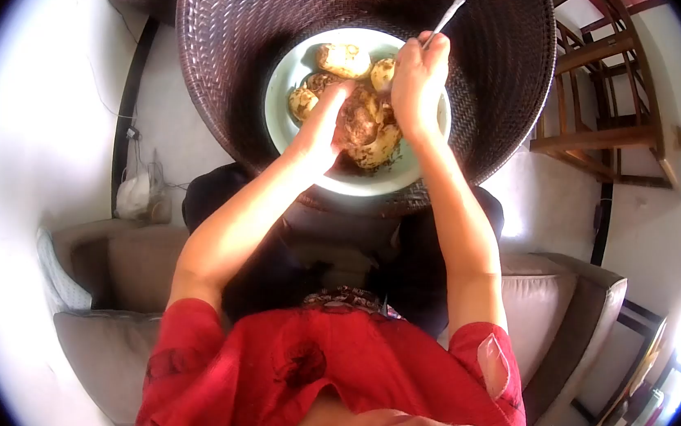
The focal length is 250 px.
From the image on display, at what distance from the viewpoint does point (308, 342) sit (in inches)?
10.51

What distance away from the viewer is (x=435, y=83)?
0.769 ft

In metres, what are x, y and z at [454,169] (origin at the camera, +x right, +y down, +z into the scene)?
(0.136, -0.053, 0.277)

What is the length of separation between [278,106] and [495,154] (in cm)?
39.9

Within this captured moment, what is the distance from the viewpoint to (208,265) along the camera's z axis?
27.7cm

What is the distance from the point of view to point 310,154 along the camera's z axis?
0.291m

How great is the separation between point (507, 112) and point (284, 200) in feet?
1.456

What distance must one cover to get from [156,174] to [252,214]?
78.5 centimetres

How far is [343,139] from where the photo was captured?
0.291m

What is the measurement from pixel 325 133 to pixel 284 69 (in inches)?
6.15

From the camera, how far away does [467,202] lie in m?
0.281

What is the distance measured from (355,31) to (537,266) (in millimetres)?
814

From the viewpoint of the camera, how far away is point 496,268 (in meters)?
0.298

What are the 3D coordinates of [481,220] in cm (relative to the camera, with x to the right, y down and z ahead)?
(18.3, 1.0, 29.0)

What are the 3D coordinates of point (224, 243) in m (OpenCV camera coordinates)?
(-0.142, 0.037, 0.282)

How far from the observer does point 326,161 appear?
320mm

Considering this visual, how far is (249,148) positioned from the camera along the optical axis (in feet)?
1.322
